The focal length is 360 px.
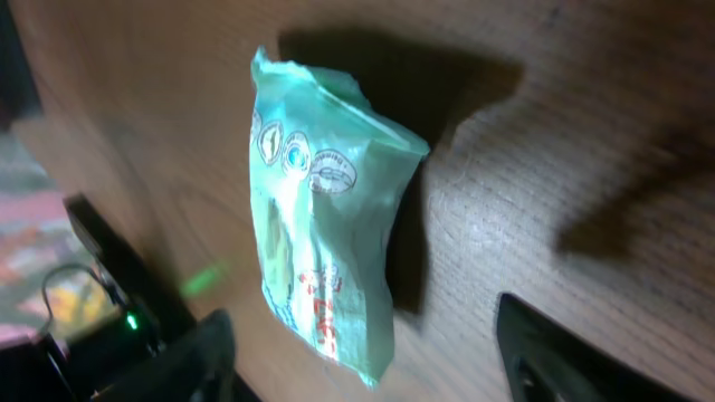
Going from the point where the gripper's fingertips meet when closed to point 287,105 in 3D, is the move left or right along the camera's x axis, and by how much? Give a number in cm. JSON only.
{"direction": "left", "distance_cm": 2.0}

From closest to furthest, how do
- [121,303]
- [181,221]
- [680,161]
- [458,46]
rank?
1. [680,161]
2. [458,46]
3. [181,221]
4. [121,303]

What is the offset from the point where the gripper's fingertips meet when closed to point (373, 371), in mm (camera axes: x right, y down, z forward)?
(7, 28, 37)

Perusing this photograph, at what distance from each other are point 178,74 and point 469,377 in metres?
0.20

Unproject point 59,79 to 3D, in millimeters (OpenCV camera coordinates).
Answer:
(-267, -109, 326)

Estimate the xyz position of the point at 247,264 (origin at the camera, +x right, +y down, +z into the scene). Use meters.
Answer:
(-0.068, 0.041, 0.230)

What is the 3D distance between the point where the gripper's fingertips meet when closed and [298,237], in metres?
0.04

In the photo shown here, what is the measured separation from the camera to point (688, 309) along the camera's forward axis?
0.09m

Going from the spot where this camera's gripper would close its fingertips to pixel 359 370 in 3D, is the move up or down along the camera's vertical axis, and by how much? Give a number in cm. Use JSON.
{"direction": "down", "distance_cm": 2.6}

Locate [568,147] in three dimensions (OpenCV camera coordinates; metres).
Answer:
(0.054, -0.013, 0.091)

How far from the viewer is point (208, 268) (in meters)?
0.28

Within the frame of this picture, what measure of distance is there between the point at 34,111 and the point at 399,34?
47.6 centimetres

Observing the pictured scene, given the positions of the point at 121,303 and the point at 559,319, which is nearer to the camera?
the point at 559,319

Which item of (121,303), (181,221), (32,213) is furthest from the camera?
(32,213)

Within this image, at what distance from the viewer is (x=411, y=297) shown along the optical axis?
0.484 feet

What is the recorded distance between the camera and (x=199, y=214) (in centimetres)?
24.7

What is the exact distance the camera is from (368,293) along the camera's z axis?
4.80 inches

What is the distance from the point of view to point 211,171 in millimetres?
213

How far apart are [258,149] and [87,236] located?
16.59 inches

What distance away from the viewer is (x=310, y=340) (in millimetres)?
134

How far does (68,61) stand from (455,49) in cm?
33.3

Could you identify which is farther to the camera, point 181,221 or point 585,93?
point 181,221

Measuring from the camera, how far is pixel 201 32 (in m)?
0.17

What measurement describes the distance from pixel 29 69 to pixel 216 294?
1.051 ft

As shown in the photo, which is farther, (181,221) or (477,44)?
(181,221)

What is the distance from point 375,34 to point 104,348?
0.40m

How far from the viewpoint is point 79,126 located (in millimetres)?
343
